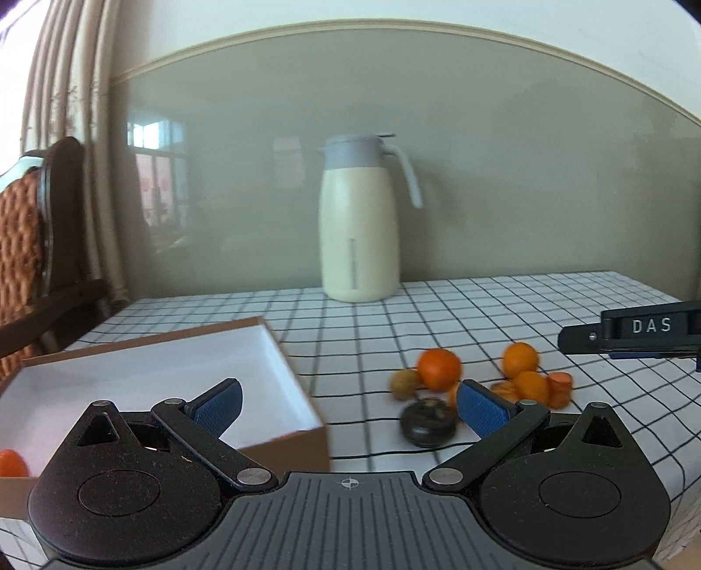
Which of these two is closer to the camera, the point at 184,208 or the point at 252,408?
the point at 252,408

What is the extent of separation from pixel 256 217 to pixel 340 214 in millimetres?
216

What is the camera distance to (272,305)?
1.791 feet

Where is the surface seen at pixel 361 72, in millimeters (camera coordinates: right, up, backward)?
(21, 461, -538)

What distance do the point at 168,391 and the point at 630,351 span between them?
37.5 centimetres

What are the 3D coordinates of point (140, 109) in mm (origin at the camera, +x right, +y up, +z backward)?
(-480, 440, -535)

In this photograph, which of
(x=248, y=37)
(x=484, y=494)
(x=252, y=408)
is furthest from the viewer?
(x=248, y=37)

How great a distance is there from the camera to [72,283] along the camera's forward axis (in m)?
0.504

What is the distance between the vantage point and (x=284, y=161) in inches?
23.26

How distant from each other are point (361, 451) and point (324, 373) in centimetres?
12.1

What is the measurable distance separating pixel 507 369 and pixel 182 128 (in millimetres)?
721

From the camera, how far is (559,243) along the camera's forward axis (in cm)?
64.0

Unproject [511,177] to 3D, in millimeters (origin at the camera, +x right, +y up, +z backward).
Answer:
(341, 266, -601)

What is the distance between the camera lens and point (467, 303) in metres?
0.501

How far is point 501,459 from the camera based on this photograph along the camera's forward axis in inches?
2.62

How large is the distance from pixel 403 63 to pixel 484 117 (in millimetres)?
202

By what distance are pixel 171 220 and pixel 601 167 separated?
3.351 ft

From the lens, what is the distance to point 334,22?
50.0 centimetres

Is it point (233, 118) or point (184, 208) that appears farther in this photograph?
point (184, 208)

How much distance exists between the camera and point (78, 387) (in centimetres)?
27.6

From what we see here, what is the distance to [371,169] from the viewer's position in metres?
0.481

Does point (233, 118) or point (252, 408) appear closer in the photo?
point (252, 408)

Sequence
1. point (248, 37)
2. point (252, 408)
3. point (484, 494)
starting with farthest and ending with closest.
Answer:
point (248, 37) → point (252, 408) → point (484, 494)
